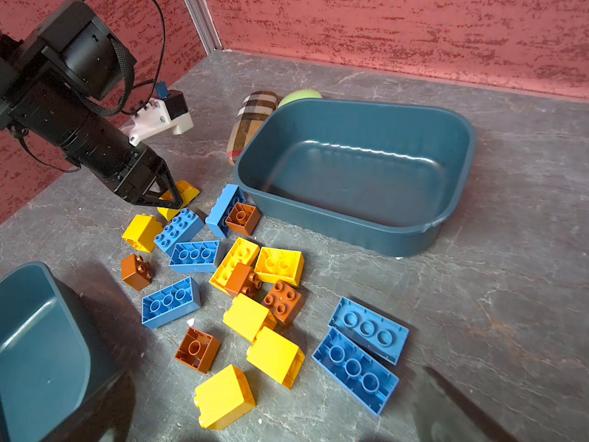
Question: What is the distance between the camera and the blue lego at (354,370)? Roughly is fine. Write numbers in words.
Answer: two hundred forty-six millimetres

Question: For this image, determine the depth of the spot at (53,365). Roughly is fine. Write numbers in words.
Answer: three hundred seventeen millimetres

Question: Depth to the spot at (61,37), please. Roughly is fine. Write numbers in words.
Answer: two hundred forty-nine millimetres

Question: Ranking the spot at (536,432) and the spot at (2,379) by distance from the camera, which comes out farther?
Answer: the spot at (2,379)

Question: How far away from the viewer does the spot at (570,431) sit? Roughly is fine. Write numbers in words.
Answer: two hundred twelve millimetres

